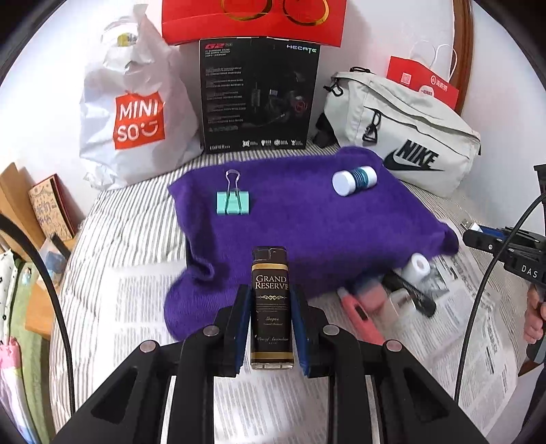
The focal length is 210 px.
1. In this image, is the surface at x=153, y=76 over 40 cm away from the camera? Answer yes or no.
no
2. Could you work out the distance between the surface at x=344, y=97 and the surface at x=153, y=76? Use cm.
35.2 cm
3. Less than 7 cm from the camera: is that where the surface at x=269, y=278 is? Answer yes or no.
no
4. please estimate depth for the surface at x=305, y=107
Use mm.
346 mm
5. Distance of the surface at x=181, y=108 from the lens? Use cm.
26.5 cm
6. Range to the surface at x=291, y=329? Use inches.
4.2 in
